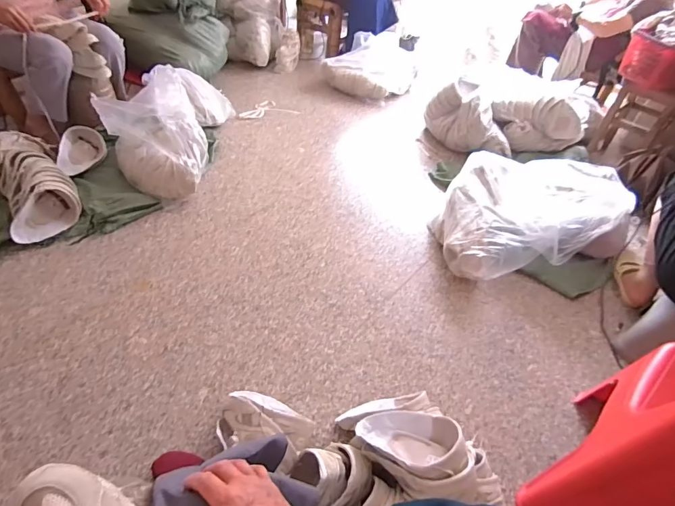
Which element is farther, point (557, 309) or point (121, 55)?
point (121, 55)

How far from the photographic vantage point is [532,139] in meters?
1.777

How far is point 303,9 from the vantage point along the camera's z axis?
2.371 meters

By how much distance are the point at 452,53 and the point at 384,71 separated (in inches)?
31.04

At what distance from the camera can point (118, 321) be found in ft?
3.497

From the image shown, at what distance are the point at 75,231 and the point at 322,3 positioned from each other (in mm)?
1915

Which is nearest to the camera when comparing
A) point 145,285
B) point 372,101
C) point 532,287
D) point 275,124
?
point 145,285

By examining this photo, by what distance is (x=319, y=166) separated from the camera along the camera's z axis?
1.664 metres

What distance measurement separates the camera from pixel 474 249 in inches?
47.94

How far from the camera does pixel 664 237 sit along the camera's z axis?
106.3 centimetres

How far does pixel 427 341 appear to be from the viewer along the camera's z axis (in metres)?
1.109

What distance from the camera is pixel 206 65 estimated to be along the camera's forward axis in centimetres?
188.3

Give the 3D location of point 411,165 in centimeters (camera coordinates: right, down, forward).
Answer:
(33.3, -39.2, 176.0)

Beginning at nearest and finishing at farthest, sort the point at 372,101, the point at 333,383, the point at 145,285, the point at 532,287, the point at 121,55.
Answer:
the point at 333,383 → the point at 145,285 → the point at 532,287 → the point at 121,55 → the point at 372,101

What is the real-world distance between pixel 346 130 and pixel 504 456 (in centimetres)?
149.5

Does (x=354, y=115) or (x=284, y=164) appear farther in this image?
(x=354, y=115)

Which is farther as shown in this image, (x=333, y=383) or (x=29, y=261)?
(x=29, y=261)

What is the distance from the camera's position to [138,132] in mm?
1372

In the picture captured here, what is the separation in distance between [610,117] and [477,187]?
913 mm

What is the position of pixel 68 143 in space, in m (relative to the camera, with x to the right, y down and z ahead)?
(-0.929, -0.378, 1.359)

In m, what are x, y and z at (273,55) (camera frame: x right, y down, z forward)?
(-0.361, -1.119, 2.230)

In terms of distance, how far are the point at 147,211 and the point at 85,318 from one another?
0.425 metres

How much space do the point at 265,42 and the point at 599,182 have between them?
1.800 meters
